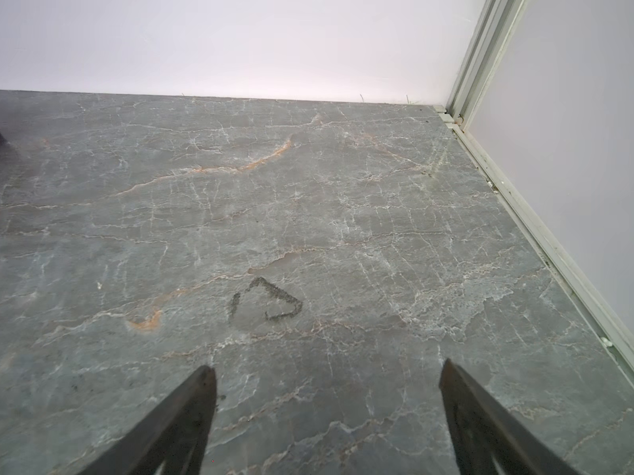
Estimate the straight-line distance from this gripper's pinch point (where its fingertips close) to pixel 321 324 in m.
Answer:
0.086

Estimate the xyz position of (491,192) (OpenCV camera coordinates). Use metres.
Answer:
(0.186, -0.045, 0.274)

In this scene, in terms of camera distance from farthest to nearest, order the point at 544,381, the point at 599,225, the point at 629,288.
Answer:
the point at 599,225, the point at 629,288, the point at 544,381

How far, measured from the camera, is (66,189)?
0.815ft

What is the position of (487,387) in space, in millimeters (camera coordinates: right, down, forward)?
(105, 86, 162)

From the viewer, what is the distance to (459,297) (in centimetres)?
19.9

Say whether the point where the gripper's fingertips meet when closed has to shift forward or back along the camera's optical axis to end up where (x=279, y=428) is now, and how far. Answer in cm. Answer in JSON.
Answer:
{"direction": "forward", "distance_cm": 5.1}

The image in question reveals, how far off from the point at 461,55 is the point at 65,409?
21.25 inches

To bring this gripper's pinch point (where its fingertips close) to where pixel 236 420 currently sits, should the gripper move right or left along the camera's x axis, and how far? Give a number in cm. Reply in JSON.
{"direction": "left", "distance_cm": 4.6}

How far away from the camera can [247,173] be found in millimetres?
273

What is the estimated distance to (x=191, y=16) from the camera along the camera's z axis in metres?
0.331

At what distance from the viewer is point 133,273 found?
199 mm

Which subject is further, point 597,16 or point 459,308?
point 597,16

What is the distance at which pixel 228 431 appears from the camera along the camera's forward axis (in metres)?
0.145

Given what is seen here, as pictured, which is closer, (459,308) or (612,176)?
(459,308)

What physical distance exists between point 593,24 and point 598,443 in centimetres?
32.5

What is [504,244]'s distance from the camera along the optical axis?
23.1 cm

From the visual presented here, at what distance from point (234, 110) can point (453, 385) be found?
1.203 ft

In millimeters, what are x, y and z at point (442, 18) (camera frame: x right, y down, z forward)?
(171, -280, 345)

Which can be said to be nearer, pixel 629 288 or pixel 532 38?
pixel 629 288

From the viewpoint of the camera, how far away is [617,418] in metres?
0.153

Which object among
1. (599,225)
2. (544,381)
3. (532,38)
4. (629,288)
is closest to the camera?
(544,381)

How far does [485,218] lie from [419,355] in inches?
6.04

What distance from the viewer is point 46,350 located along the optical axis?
0.166 m

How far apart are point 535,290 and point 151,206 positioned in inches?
12.82

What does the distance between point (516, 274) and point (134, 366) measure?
278mm

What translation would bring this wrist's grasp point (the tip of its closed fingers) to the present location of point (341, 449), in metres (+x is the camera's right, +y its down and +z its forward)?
(0.010, 0.056, 0.046)
